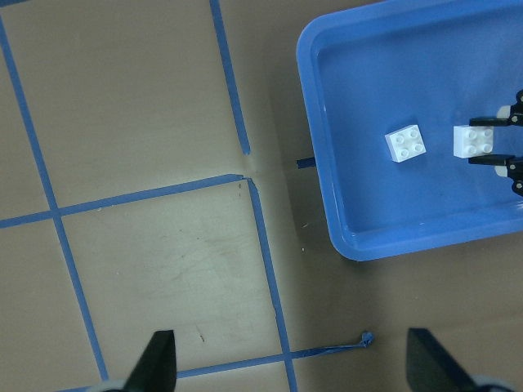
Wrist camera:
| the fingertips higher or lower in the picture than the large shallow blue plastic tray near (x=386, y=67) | Lower. |
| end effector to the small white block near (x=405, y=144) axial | 265 millimeters. |
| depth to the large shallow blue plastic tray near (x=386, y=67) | 416 millimeters. |
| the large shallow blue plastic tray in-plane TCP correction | Right 120 millimeters, up 171 millimeters. |
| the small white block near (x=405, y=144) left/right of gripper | Right. |
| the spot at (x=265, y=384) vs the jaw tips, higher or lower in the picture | Lower. |
